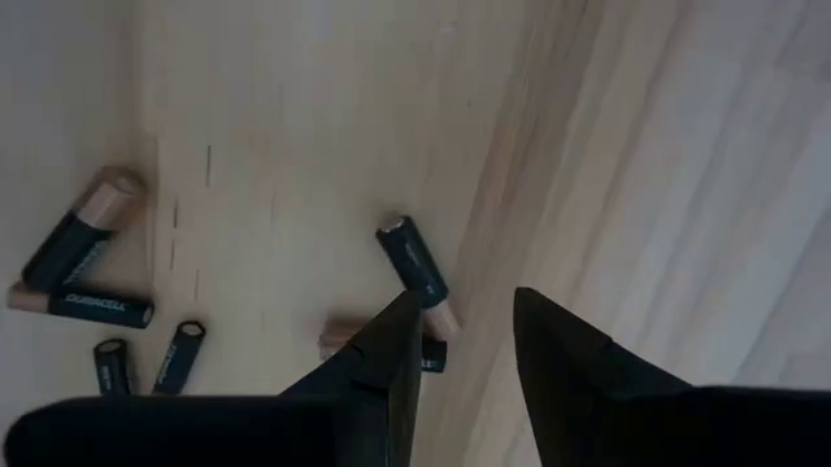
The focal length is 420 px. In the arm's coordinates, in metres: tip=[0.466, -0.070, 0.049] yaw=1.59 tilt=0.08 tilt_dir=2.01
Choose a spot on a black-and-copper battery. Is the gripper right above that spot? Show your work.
Black-and-copper battery: at (111, 354)
Going straight down, the gripper lands at: (437, 239)
Gap right in the picture ≈ -0.122 m
Gap up in the picture ≈ -0.040 m
Picture right, in the arm's axes = (cos(yaw), sin(yaw)) = (cos(1.59), sin(1.59)) = (-0.019, 1.000)
Picture up, in the arm's axes = (-sin(yaw), cos(yaw)) = (-1.000, -0.019)
Move = gap right · picture right + gap up · picture up = -0.122 · (-0.019, 1.000) + (-0.040) · (-1.000, -0.019) = (0.042, -0.121) m
Goal = tip + move = (0.466, -0.070) + (0.042, -0.121) = (0.508, -0.191) m
Length of the move = √(0.042² + (-0.121)²) = 0.128 m
Lined up (within 0.02 m)? 0.128 ≥ 0.02, so no
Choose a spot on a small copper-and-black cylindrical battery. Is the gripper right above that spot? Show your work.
Small copper-and-black cylindrical battery: at (99, 214)
Going straight down, the gripper lands at: (437, 239)
Gap right in the picture ≈ -0.113 m
Gap up in the picture ≈ 0.015 m
Picture right, in the arm's axes = (cos(yaw), sin(yaw)) = (cos(1.59), sin(1.59)) = (-0.019, 1.000)
Picture up, in the arm's axes = (-sin(yaw), cos(yaw)) = (-1.000, -0.019)
Move = gap right · picture right + gap up · picture up = -0.113 · (-0.019, 1.000) + 0.015 · (-1.000, -0.019) = (-0.013, -0.113) m
Goal = tip + move = (0.466, -0.070) + (-0.013, -0.113) = (0.453, -0.183) m
Length of the move = √((-0.013)² + (-0.113)²) = 0.114 m
Lined up (within 0.02 m)? 0.114 ≥ 0.02, so no
